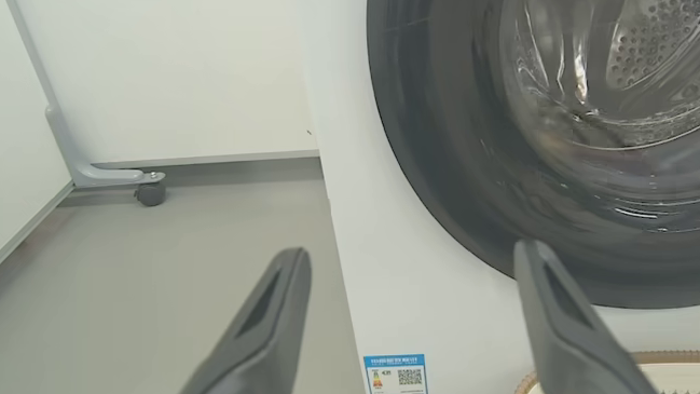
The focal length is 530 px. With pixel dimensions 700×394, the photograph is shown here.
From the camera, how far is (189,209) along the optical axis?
3.721ft

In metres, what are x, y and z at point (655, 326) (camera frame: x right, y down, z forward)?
(0.311, 0.132, 0.517)

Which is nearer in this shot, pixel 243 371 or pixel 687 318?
pixel 243 371

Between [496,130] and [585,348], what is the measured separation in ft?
1.16

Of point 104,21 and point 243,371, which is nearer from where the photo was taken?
point 243,371

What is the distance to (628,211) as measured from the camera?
44.0cm

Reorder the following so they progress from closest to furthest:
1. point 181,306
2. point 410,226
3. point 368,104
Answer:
point 368,104
point 410,226
point 181,306

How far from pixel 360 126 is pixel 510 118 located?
0.12m

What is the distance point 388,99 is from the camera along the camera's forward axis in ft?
1.27

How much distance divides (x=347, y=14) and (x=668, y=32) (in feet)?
0.88

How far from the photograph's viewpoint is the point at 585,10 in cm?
41.2

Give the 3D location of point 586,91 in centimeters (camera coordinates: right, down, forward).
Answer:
(20.4, -9.2, 44.6)

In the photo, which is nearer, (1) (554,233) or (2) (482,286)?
(1) (554,233)

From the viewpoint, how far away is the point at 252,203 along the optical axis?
3.680 ft

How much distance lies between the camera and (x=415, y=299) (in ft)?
1.73

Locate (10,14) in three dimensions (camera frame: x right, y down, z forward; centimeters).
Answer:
(-59.2, -32.0, 97.6)

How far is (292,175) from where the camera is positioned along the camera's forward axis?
118.9 cm

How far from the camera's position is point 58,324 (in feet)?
2.88

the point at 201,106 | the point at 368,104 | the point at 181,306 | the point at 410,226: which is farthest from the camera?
the point at 201,106

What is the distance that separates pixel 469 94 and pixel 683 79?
20.3cm

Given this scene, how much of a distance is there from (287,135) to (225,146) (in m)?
0.13

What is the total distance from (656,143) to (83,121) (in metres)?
1.02

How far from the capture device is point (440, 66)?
0.38 m
